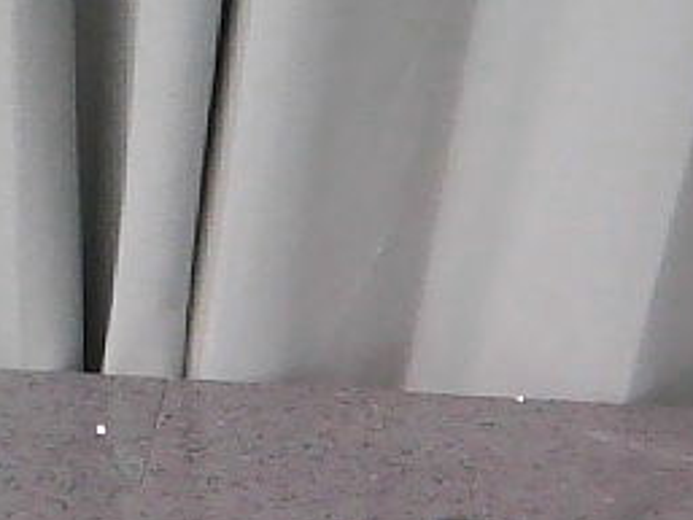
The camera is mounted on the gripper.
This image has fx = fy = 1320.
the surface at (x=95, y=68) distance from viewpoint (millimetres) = 661
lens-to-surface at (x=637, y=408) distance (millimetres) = 697
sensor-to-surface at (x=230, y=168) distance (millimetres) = 641
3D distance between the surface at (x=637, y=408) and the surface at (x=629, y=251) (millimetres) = 90
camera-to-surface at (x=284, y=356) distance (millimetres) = 698
